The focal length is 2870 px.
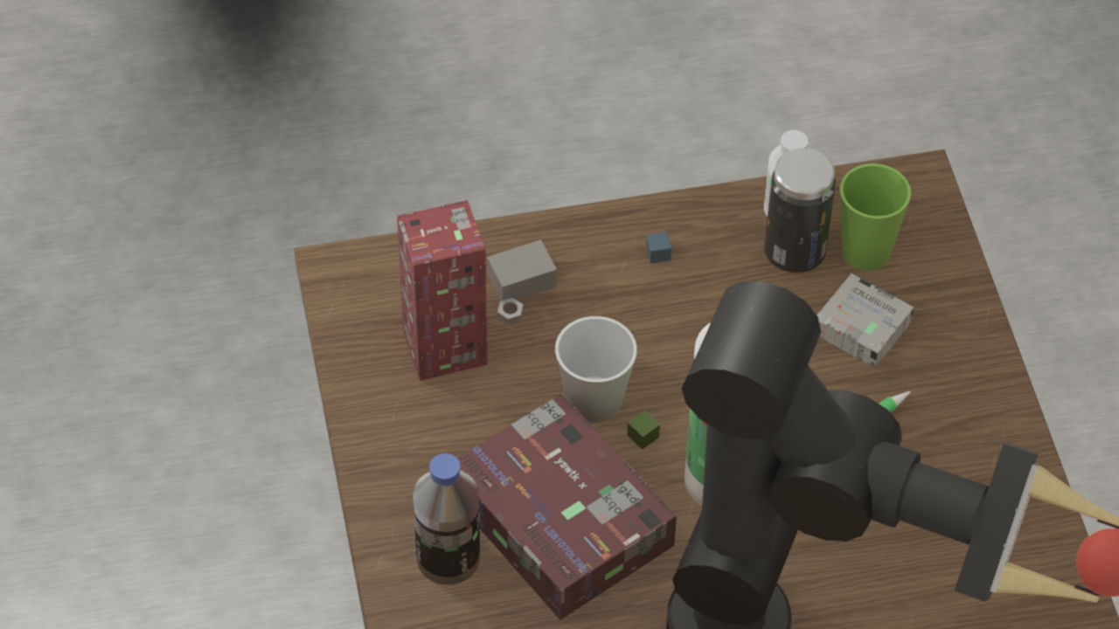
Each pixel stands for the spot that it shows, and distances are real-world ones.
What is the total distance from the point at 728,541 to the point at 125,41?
7.025 ft

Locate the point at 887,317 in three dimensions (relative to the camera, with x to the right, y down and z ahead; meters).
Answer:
(0.361, 0.003, 3.151)

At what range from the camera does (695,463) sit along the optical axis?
2987 mm

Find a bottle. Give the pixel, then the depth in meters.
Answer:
[447,522], 2.878 meters

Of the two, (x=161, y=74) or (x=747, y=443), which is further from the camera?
(x=161, y=74)

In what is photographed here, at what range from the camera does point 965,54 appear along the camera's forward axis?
15.075 ft

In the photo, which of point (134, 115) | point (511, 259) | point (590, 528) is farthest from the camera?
point (134, 115)

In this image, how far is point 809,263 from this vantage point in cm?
320.6

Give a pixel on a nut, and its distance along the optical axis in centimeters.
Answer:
(508, 306), 318.3 centimeters

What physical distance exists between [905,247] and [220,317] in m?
1.357

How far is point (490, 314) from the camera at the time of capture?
3.183 meters

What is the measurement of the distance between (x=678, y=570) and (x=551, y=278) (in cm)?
51.3

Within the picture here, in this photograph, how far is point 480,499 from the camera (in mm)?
2967

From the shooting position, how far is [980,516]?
261.7cm

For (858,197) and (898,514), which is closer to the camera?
(898,514)

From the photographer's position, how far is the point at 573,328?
3065mm

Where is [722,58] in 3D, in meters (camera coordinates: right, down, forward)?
(0.261, -0.410, 4.585)

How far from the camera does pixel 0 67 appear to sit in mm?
4556

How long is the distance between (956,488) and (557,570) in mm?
482
